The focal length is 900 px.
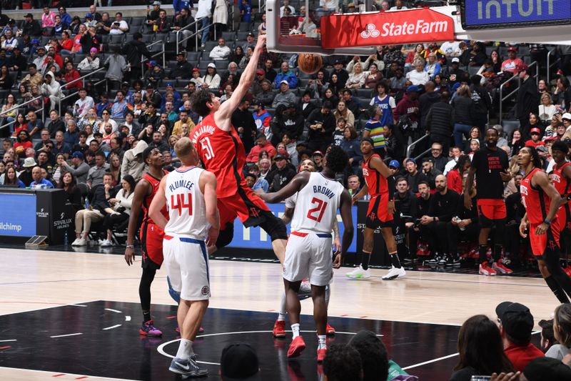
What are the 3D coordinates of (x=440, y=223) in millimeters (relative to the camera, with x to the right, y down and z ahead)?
(2441, 519, 14242)

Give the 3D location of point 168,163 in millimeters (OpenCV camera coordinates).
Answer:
(-1235, -285, 9484)

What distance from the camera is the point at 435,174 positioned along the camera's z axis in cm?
1506

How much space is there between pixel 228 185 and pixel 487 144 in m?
5.51

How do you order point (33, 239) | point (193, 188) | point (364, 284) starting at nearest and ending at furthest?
point (193, 188) < point (364, 284) < point (33, 239)

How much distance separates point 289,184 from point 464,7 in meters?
2.13

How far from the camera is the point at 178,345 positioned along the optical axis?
8.23 m

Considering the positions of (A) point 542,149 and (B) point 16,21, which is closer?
(A) point 542,149

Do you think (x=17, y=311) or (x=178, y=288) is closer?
(x=178, y=288)

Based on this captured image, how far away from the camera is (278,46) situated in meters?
9.17

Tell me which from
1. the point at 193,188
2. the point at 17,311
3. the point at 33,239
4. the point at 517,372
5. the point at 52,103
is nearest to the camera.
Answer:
the point at 517,372

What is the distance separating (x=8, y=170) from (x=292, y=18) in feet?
34.2

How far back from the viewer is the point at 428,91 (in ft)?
57.2

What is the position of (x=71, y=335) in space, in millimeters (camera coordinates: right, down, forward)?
(-2069, 1397, 8695)

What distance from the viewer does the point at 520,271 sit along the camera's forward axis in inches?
538

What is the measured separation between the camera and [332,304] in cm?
1068

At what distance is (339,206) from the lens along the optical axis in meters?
7.86

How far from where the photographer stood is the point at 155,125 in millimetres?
20031

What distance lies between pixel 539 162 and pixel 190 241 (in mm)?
4466

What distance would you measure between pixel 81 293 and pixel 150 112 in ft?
30.8

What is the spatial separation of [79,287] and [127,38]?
1479 cm

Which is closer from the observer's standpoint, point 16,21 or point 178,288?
point 178,288

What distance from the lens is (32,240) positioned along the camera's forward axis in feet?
56.0
